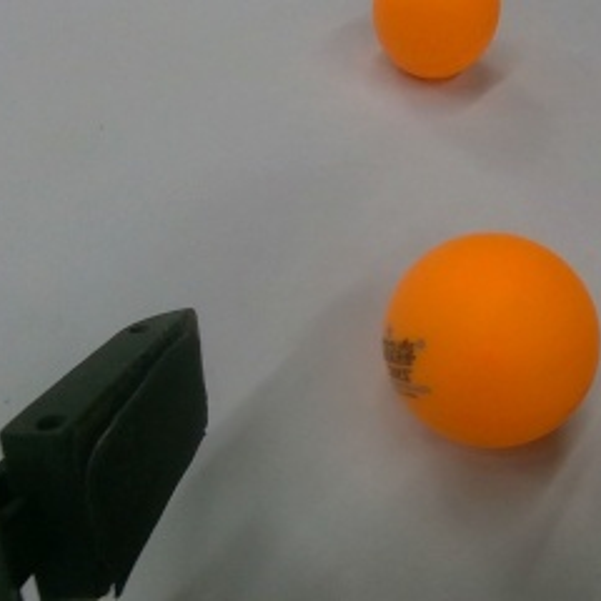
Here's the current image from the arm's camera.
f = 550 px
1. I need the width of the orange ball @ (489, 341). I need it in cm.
3.7
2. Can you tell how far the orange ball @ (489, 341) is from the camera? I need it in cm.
8.7
